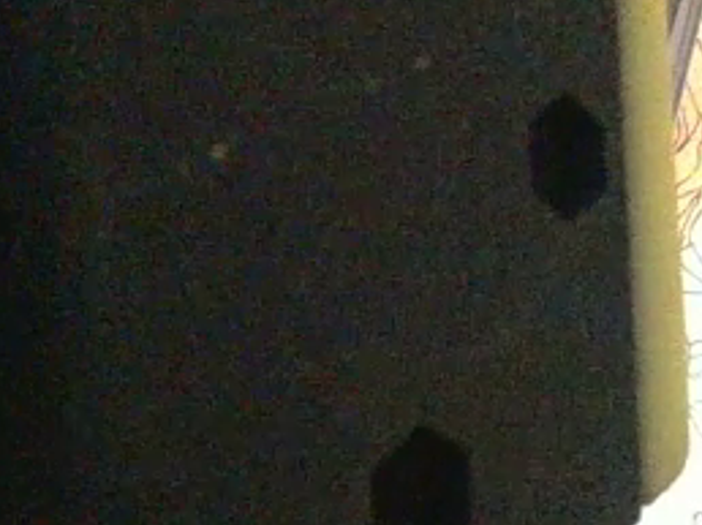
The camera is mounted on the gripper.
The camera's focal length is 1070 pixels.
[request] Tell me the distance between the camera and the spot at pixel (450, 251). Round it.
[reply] Close to 4 centimetres.
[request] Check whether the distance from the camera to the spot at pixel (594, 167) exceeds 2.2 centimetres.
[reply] Yes.
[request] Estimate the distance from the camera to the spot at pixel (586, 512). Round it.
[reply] That's 5 centimetres.
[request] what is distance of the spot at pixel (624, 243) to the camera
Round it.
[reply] Estimated at 5 centimetres.
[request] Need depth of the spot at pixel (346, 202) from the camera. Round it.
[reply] The spot at pixel (346, 202) sits about 4 centimetres away.
